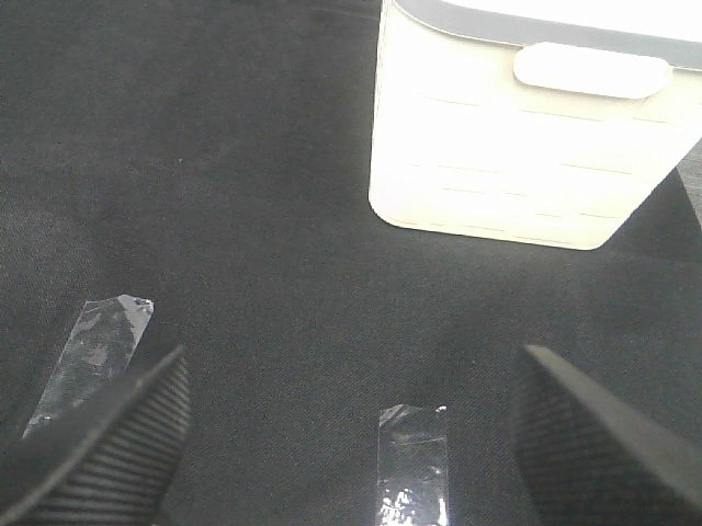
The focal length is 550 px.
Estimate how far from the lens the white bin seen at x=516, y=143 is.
It's 14.8 in away.

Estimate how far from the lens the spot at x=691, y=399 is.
It's 15.5 in away.

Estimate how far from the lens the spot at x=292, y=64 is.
It's 23.2 in away.

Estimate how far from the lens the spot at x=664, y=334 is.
It's 16.8 in away.

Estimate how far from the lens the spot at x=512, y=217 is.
It's 17.5 in away.

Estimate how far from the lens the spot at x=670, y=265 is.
It's 18.5 in away.

